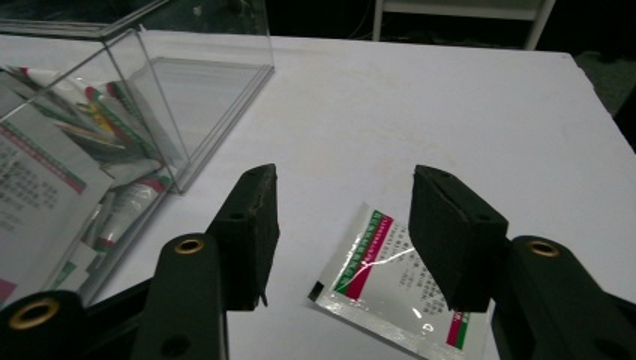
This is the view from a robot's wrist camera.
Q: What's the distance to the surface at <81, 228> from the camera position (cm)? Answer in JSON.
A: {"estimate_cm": 15.8}
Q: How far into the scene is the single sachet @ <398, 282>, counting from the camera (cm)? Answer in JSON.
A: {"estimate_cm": 17.6}
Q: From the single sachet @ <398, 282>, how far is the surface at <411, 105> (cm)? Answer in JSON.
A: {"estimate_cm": 17.3}
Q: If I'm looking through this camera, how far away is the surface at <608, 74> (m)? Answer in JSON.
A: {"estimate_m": 1.681}
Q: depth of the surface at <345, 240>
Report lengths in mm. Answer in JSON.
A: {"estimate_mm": 195}
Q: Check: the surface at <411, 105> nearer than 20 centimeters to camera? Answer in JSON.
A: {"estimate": false}
